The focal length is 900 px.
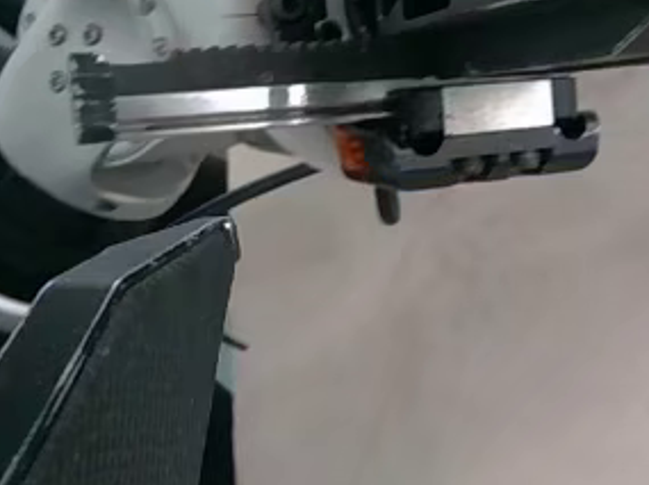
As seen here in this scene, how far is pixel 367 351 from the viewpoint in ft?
0.94

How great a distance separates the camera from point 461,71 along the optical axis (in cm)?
10.9

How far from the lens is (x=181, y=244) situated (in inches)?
3.68

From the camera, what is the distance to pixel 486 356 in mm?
255

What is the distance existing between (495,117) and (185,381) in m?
0.06

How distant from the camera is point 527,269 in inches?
10.38

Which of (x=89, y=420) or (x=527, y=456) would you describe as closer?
(x=89, y=420)

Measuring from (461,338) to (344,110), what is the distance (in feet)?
0.51

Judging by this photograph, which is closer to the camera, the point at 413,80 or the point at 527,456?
the point at 413,80

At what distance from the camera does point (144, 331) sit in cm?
8.2

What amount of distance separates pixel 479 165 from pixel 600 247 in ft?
0.45

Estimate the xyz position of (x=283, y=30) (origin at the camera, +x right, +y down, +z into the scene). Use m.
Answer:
(-0.007, -0.035, 0.147)

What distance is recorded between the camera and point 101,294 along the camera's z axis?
79mm

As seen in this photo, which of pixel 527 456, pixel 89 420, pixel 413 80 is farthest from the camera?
pixel 527 456

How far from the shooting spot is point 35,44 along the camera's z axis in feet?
0.75

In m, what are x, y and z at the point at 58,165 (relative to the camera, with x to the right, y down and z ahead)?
(-0.067, -0.020, 0.241)

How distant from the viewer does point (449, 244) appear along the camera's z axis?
0.953 ft

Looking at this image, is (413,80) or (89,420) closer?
(89,420)

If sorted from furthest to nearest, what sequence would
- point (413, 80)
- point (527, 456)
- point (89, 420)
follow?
point (527, 456), point (413, 80), point (89, 420)

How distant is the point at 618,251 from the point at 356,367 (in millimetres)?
90

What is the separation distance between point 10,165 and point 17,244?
26 mm

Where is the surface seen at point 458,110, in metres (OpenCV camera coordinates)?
(0.018, -0.018, 0.119)
